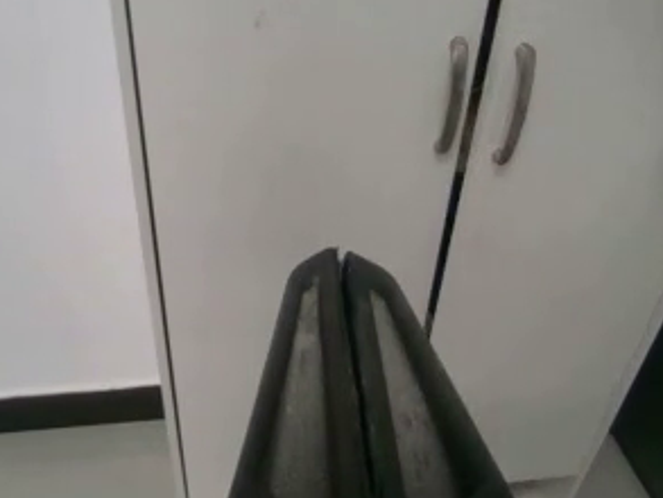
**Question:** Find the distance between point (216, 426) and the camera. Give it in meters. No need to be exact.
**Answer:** 0.82 m

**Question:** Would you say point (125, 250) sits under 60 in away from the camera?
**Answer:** yes

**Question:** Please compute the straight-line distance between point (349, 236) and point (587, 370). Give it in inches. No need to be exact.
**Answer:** 16 in

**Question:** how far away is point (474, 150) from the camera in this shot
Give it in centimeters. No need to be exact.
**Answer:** 67 cm

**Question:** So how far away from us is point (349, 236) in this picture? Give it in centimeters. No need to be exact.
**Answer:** 70 cm

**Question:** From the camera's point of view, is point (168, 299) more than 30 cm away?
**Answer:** yes

